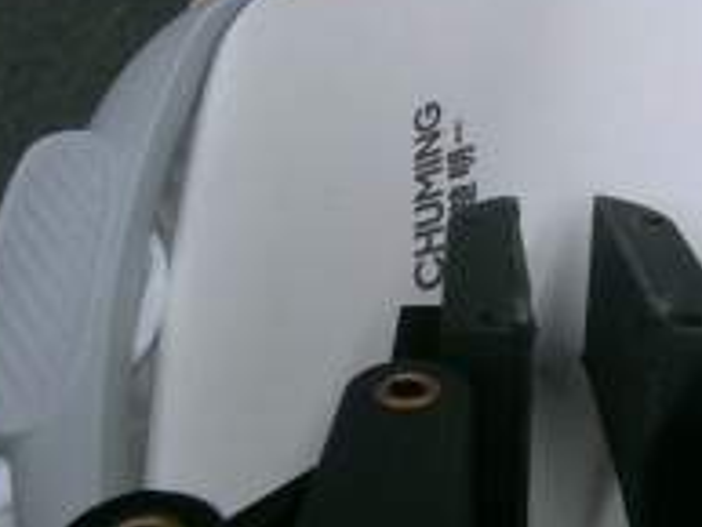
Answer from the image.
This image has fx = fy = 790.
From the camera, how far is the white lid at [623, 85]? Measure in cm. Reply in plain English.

From the viewpoint of this photo, the white lid at [623, 85] is 12.4 cm away.

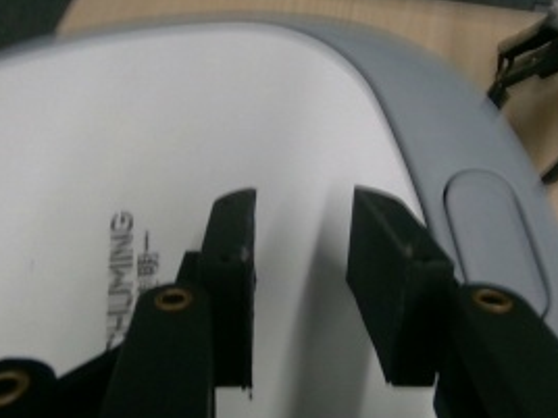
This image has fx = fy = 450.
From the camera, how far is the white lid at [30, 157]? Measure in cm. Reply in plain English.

From the viewpoint of this photo, the white lid at [30, 157] is 12.5 cm away.

